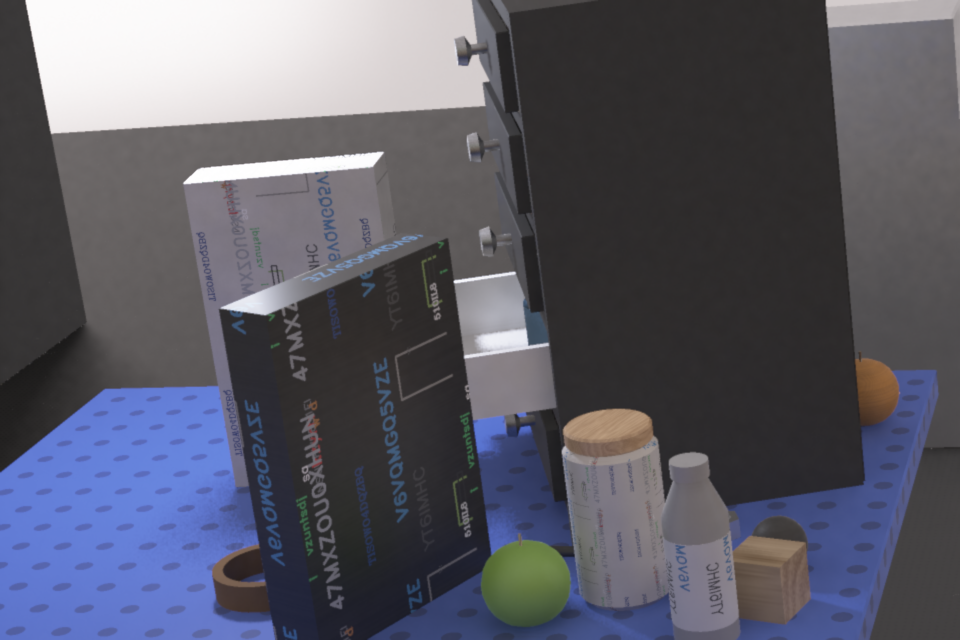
[request] what's the real distance the box at x=358, y=439 to the block at x=771, y=579
In metres, please. Use a full sentence.
[reply] The block at x=771, y=579 lies at a distance from the box at x=358, y=439 of about 0.35 metres.
[request] Estimate depth: the bottle at x=698, y=554. In metres, please. Use a full sentence.
[reply] The depth of the bottle at x=698, y=554 is 1.70 metres.
[request] So how far is the spot at x=631, y=523 from the jar at x=616, y=508? In metres, please. Use a full sentence.
[reply] Taking depth into account, the spot at x=631, y=523 and the jar at x=616, y=508 are 0.02 metres apart.
[request] Could you estimate how far the block at x=771, y=579 is from the camera? In metres, please. Use a full sentence.
[reply] From where the picture was taken, the block at x=771, y=579 is about 1.74 metres away.
[request] how far apart the bottle at x=698, y=554 and the spot at x=325, y=348
In metres, please. Use a full sentence.
[reply] The 3D distance between the bottle at x=698, y=554 and the spot at x=325, y=348 comes to 0.33 metres.
[request] How far away does the spot at x=528, y=122 sit from the point where this was shot? In metres, please. Use a full sentence.
[reply] The depth at the spot at x=528, y=122 is 1.88 metres.
